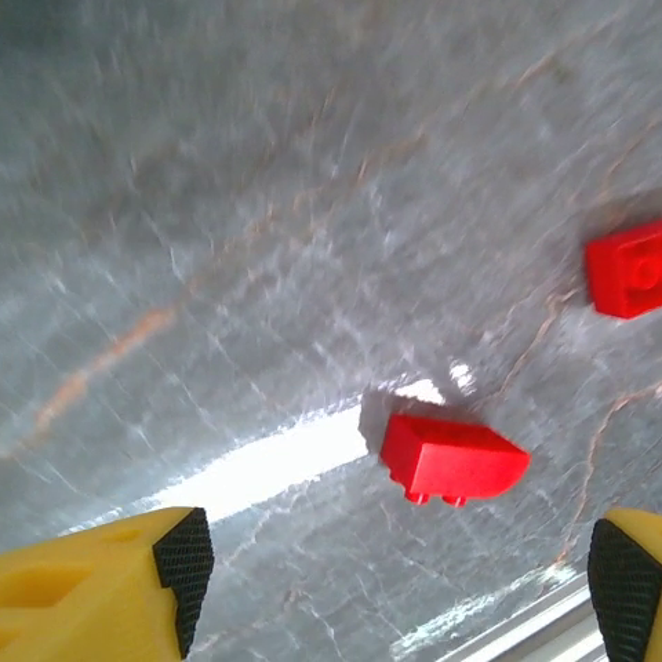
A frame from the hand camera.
To decrease the gap between the red rectangular lego at (661,261) and the red wedge-shaped lego at (453,457) by moving only the red rectangular lego at (661,261), do I sweep it right or left in the image?
A. left
B. right
A. left
Someone facing the camera is told to glance toward the red rectangular lego at (661,261). With 12 o'clock straight ahead, should they glance nearer 9 o'clock or 3 o'clock?
A. 3 o'clock
B. 9 o'clock
B. 9 o'clock
If the gripper is at the image centre, which way, left or right, must it move in the image to get away from the red wedge-shaped lego at (453,457)?
A. left
B. right
A. left
